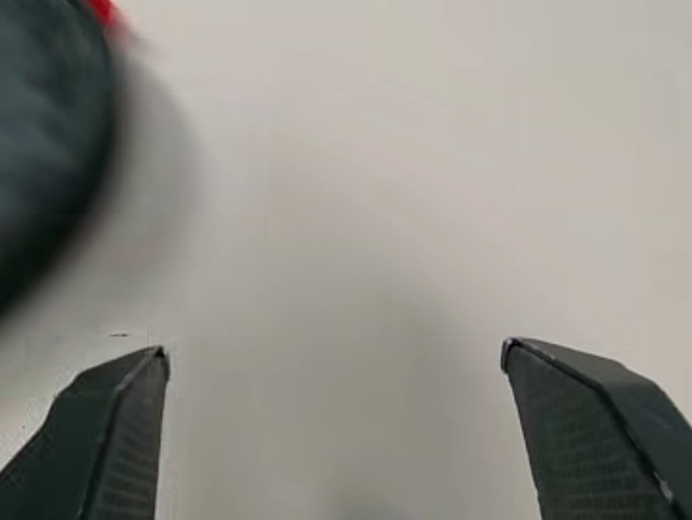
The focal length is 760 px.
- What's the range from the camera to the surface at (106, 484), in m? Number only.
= 0.066
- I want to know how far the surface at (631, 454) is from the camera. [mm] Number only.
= 71
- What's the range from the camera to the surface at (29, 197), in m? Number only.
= 0.170
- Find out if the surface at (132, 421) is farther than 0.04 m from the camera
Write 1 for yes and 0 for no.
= 1
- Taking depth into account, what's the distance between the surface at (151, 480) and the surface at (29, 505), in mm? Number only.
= 26
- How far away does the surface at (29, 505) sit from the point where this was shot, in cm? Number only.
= 6.2
